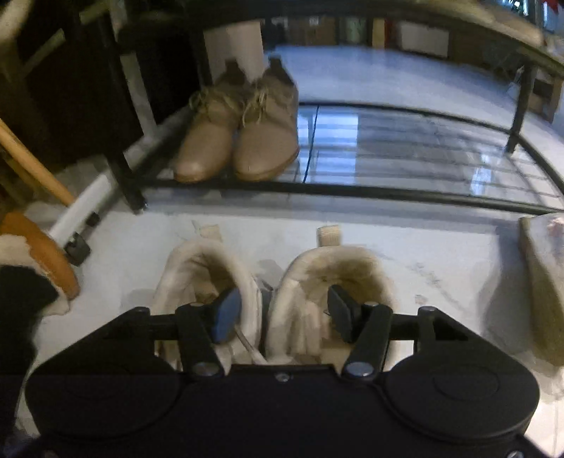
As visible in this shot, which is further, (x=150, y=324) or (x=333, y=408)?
(x=150, y=324)

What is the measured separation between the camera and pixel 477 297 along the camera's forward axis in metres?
0.224

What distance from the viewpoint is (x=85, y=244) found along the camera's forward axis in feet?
1.003

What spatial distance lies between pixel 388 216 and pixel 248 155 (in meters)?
0.194

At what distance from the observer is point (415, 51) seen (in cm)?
172.3

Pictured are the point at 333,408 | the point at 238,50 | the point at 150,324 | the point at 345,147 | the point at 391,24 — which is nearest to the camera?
the point at 333,408

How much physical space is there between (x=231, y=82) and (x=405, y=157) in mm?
320

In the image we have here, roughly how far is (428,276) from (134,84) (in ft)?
1.701

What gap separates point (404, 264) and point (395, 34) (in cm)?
265.0

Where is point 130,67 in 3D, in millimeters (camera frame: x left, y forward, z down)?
(257, 317, -277)

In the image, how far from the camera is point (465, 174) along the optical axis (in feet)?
1.238

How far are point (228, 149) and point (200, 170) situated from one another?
5.2cm

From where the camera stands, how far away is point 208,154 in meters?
0.314

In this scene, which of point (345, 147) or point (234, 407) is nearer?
point (234, 407)

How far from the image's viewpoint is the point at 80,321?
0.240 metres

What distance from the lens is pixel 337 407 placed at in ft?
0.145

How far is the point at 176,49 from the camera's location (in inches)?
15.88

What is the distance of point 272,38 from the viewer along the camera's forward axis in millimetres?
2084

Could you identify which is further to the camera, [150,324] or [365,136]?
[365,136]

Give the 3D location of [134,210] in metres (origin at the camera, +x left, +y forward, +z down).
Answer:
(0.239, 0.367, -0.036)

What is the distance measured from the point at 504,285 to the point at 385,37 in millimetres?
2715

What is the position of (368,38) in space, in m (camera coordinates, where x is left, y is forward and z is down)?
(-0.856, 2.008, -1.977)

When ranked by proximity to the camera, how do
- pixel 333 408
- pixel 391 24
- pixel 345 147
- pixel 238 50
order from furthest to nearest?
pixel 391 24, pixel 238 50, pixel 345 147, pixel 333 408
